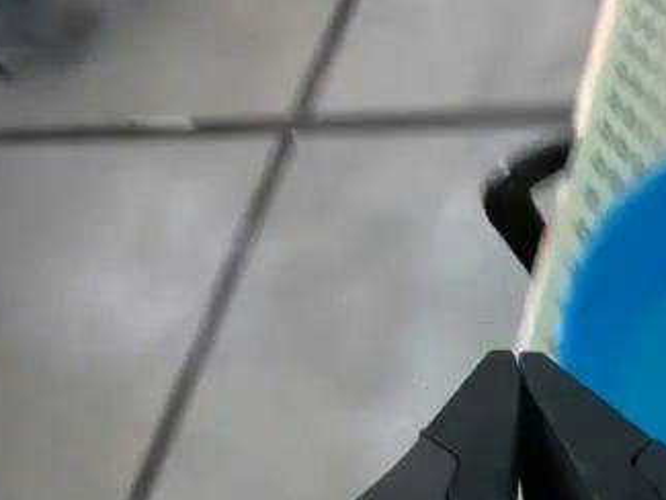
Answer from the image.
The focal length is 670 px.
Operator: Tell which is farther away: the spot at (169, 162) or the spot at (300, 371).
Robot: The spot at (169, 162)
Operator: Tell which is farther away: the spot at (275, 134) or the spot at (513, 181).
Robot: The spot at (275, 134)
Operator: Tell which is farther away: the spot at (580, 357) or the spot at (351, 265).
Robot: The spot at (351, 265)
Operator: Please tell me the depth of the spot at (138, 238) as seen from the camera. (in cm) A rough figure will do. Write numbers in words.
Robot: Two hundred twenty-one centimetres
